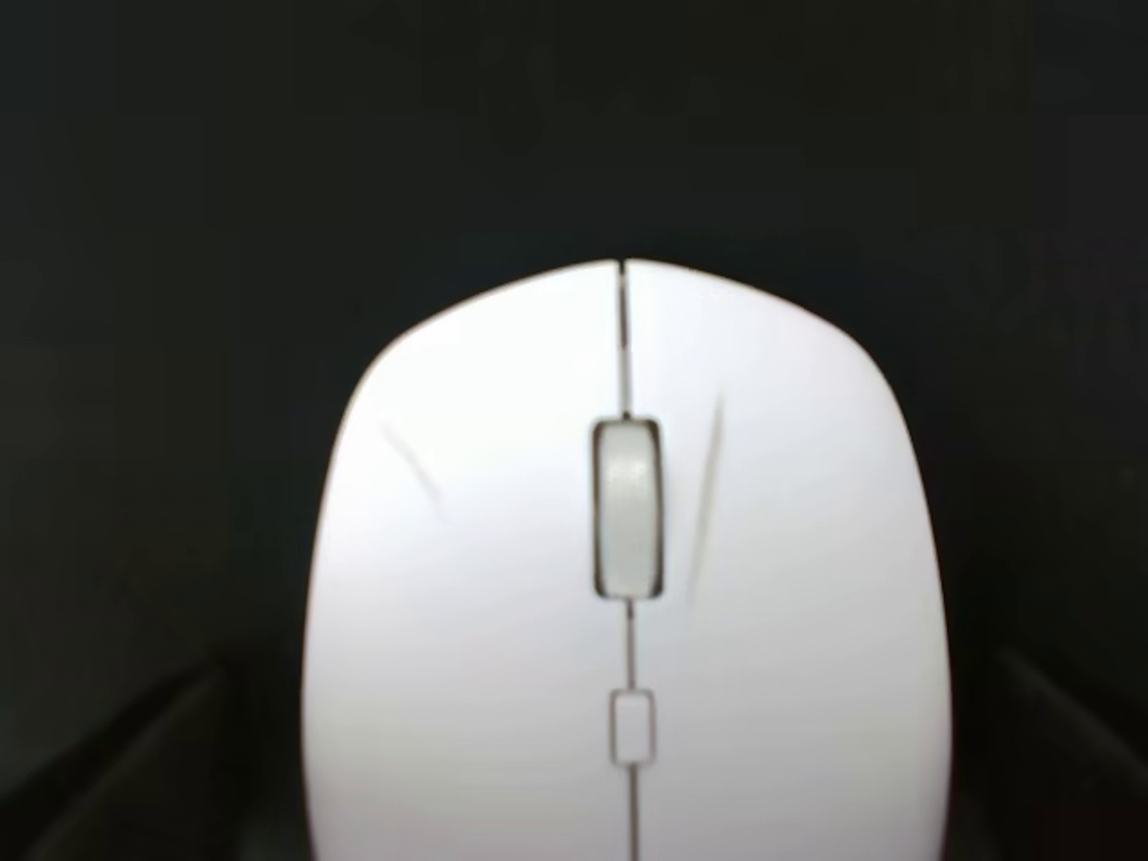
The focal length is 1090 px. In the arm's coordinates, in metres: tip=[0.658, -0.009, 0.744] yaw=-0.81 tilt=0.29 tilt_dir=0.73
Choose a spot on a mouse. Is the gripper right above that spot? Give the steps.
Mouse: at (628, 594)
Spot straight below the gripper: (600, 704)
Offset right in the image ≈ 0.001 m
Offset up in the image ≈ 0.017 m
Image right, in the arm's axes = (cos(yaw), sin(yaw)) = (cos(-0.81), sin(-0.81)) = (0.689, -0.724)
Image up, in the arm's axes = (-sin(yaw), cos(yaw)) = (0.724, 0.689)
Move = offset right × image right + offset up × image up = 0.001 × (0.689, -0.724) + 0.017 × (0.724, 0.689) = (0.013, 0.011) m
Target = tip + move = (0.658, -0.009) + (0.013, 0.011) = (0.671, 0.002) m
Length of the move = √(0.013² + 0.011²) = 0.017 m
Lined up (within 0.02 m)? 0.017 < 0.02, so yes
